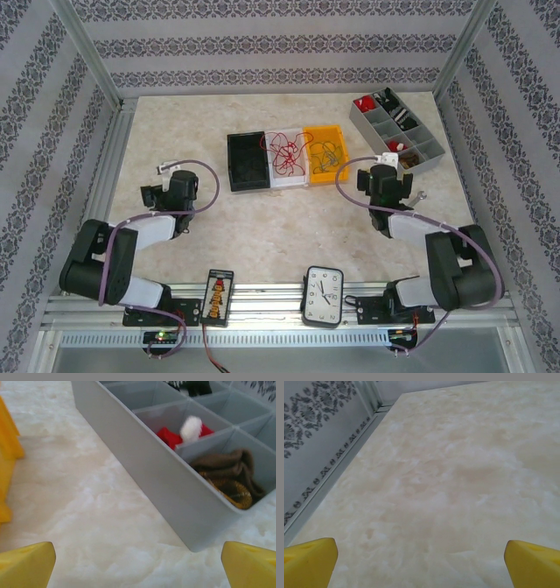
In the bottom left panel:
estimated 3D distance, the grey plastic divided tray at (x=142, y=480) to the point at (x=242, y=560) ... 12.4 cm.
the point at (x=172, y=523) camera range ... 16.8 cm.
viewer distance to the grey plastic divided tray at (x=142, y=480) ... 18.7 cm.
the point at (x=89, y=388) to the point at (x=172, y=523) dist ... 19.4 cm.
viewer distance to the point at (x=57, y=532) ... 15.9 cm.
the point at (x=242, y=560) distance to camera ... 7.8 cm.
closer to camera (the point at (x=141, y=429) vs the point at (x=169, y=388)) ... The point at (x=141, y=429).
the point at (x=57, y=532) to the point at (x=169, y=388) straight line ... 19.9 cm.
